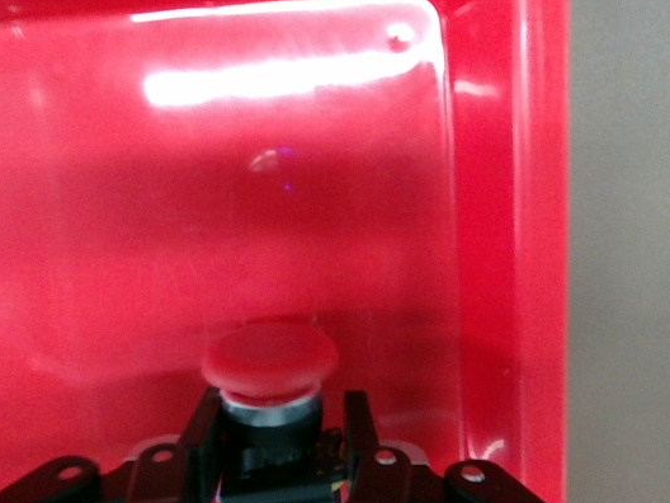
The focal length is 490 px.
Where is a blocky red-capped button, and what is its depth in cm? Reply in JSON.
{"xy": [270, 363], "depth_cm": 13.5}
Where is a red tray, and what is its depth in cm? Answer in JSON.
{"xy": [187, 130], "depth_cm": 15.3}
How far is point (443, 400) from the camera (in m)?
0.174
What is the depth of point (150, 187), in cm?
15.6
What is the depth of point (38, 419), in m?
0.170
